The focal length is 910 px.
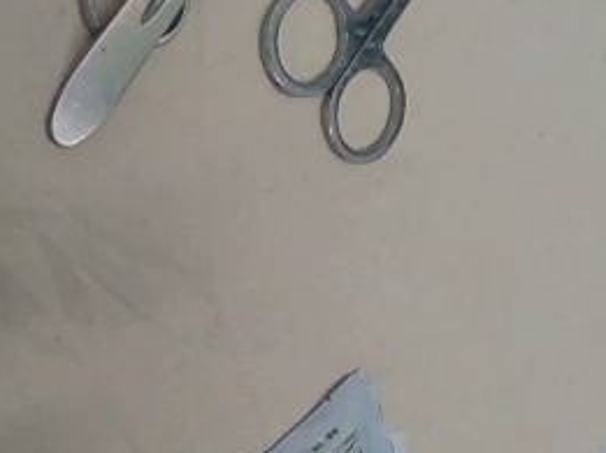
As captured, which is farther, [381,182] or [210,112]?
[381,182]

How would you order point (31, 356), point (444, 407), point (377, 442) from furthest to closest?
point (444, 407) → point (377, 442) → point (31, 356)

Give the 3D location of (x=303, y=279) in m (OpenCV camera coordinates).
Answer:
(0.000, 0.014, 0.241)

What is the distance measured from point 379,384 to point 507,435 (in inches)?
2.75

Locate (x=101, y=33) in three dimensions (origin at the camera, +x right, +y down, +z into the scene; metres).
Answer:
(-0.043, -0.040, 0.191)

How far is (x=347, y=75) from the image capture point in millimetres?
239

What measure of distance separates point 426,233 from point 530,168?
0.048 meters

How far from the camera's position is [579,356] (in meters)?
0.332

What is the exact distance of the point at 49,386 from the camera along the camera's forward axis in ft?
0.646

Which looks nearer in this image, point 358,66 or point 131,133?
point 131,133

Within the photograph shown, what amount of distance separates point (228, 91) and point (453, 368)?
123 millimetres

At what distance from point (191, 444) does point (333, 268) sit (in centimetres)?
6.1

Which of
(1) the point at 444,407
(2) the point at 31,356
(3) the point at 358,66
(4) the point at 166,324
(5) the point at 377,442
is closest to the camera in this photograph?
(2) the point at 31,356

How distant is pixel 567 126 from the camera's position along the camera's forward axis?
0.304m

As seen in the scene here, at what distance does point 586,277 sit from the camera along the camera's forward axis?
0.326m

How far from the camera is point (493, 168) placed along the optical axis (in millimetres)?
284

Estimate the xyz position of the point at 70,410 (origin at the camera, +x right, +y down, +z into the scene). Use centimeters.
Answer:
(-5.3, 4.2, 20.2)

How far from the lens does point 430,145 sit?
0.265 m

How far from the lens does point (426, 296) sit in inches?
10.77

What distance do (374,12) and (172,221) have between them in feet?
0.258

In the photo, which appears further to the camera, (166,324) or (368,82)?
(368,82)

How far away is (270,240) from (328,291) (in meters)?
0.026

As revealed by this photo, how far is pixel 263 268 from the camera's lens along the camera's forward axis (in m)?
0.232
